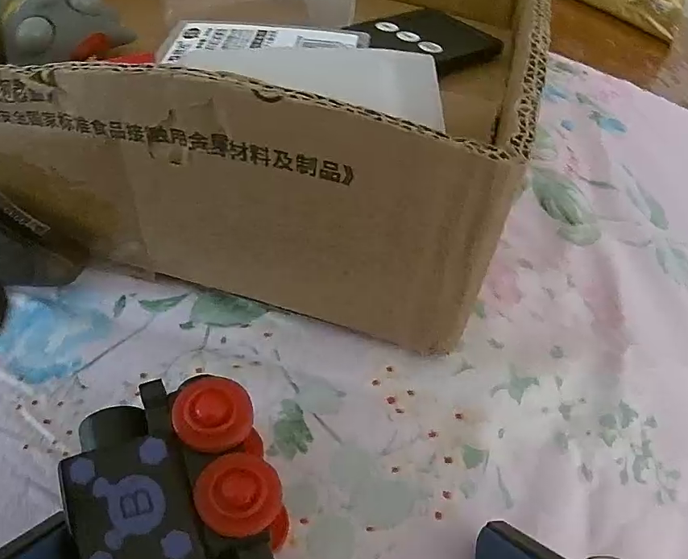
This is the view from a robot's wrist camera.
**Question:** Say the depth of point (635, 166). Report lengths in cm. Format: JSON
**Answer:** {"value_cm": 26.7}

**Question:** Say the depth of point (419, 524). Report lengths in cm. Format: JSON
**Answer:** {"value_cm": 14.7}

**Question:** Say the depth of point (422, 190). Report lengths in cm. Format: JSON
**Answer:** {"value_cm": 13.1}

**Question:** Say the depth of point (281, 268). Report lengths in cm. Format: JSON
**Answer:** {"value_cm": 16.5}

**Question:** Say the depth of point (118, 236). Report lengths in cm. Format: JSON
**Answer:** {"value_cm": 17.4}

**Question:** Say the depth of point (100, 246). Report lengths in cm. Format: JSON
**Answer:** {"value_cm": 18.1}

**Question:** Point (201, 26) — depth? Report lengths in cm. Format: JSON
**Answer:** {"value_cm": 24.8}

